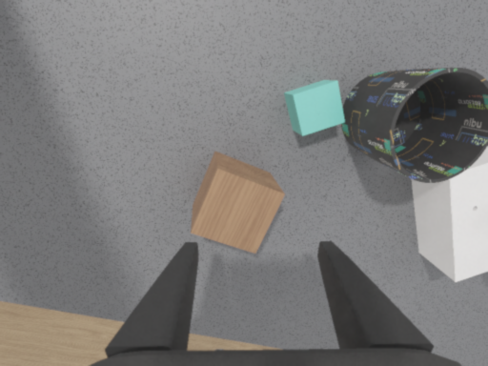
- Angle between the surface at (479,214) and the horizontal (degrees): 1
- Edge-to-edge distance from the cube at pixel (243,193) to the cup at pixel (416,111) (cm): 6.8
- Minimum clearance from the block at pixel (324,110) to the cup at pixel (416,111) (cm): 0.8
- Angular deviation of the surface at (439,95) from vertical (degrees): 1
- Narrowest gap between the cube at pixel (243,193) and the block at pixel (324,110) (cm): 4.0
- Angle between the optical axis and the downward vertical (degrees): 21
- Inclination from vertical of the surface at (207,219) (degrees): 90
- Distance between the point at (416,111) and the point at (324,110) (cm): 8.9
